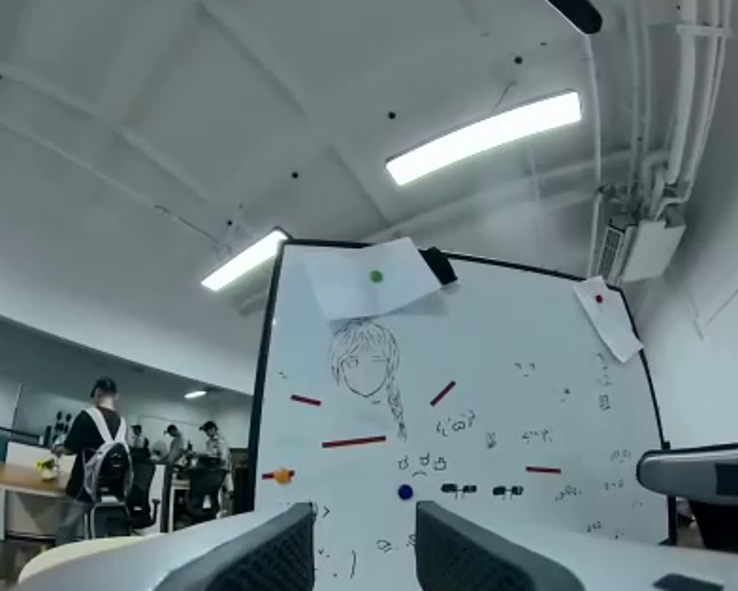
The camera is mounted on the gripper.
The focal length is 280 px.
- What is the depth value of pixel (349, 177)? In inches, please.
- 112.4 inches
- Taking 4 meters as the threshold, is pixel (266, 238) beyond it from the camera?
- no
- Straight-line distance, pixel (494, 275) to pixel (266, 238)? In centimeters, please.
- 203.7 centimeters
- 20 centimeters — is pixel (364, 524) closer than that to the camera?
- no
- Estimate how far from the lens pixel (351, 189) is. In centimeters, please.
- 294.4 centimeters
